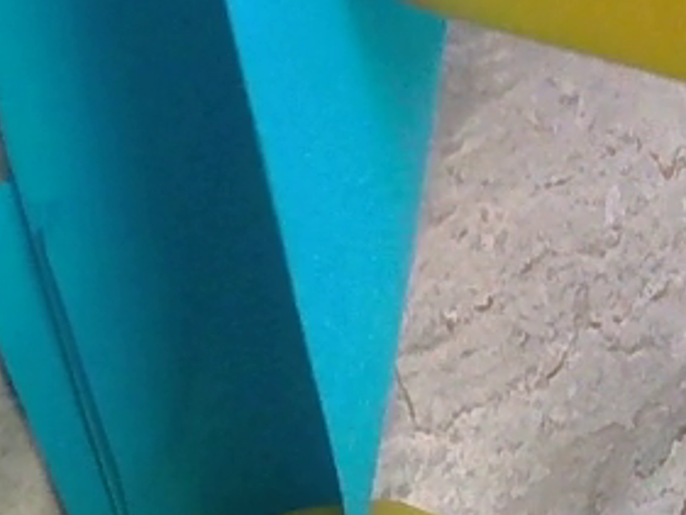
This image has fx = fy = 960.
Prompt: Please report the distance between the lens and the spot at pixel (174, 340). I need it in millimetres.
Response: 78 mm

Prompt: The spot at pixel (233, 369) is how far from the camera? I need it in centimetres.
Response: 8.0 cm

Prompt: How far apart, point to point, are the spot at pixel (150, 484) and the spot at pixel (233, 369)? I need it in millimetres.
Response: 12 mm

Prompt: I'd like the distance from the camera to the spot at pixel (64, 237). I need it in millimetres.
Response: 73 mm

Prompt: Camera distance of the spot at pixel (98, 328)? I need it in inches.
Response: 3.0 in

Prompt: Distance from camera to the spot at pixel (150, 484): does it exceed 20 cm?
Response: no

